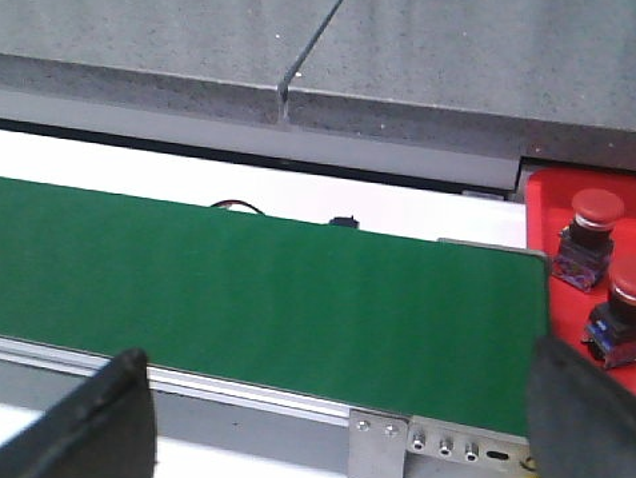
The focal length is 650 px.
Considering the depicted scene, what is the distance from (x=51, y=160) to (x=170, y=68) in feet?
0.533

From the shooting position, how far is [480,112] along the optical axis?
0.562m

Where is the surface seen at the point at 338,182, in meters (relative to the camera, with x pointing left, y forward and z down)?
(-0.020, 0.647, -0.056)

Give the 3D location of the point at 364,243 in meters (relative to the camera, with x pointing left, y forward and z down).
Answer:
(-0.033, 0.466, 0.003)

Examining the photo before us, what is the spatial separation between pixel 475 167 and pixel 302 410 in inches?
12.92

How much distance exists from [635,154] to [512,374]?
272mm

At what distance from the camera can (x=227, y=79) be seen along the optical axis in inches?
23.94

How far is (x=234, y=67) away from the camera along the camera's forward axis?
627 mm

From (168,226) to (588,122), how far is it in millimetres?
354

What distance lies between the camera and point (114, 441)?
96mm

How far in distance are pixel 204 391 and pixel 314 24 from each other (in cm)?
45.7

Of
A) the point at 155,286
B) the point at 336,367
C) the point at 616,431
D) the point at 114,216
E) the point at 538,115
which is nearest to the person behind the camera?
the point at 616,431

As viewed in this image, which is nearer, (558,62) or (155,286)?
(155,286)

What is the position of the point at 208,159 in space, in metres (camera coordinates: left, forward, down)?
(0.114, 0.686, -0.083)

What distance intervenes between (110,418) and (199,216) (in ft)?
1.324

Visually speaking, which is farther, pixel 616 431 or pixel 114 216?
pixel 114 216

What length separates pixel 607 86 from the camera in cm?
59.4

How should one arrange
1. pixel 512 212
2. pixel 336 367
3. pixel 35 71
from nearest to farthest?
pixel 336 367 < pixel 512 212 < pixel 35 71

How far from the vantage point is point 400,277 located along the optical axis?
442mm

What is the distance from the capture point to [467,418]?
359 millimetres

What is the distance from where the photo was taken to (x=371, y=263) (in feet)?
1.480

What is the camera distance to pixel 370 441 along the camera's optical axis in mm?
377
